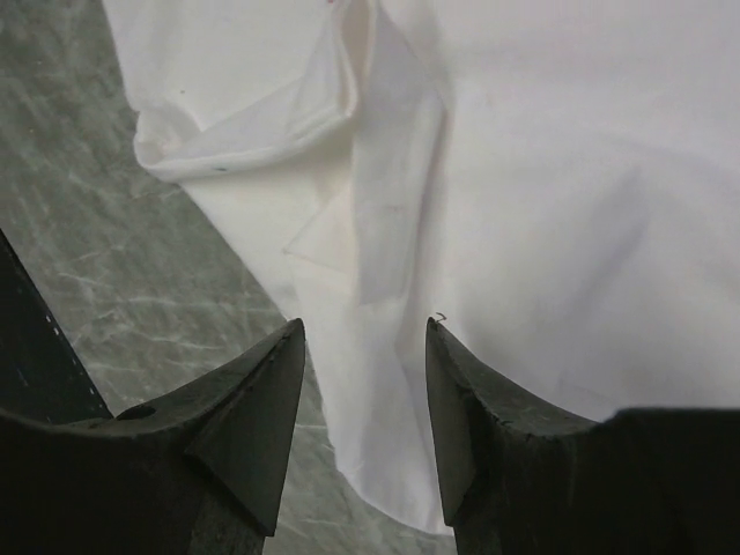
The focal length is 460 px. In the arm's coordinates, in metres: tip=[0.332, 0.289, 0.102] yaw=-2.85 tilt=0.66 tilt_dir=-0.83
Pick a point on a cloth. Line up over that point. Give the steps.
Cloth: pixel (512, 168)
Going straight down, the gripper lands at: (421, 268)
Offset right in the picture ≈ 0.038 m
Offset up in the picture ≈ 0.048 m
Picture right, in the arm's axes = (cos(yaw), sin(yaw)) = (cos(-2.85), sin(-2.85)) = (-0.958, -0.287)
Picture up, in the arm's axes = (-sin(yaw), cos(yaw)) = (0.287, -0.958)
Move = offset right × picture right + offset up × picture up = 0.038 × (-0.958, -0.287) + 0.048 × (0.287, -0.958) = (-0.023, -0.057) m
Goal = tip + move = (0.332, 0.289) + (-0.023, -0.057) = (0.309, 0.232) m
Length of the move = √((-0.023)² + (-0.057)²) = 0.061 m
Lined up before moving (within 0.02 m)? 0.061 ≥ 0.02, so no
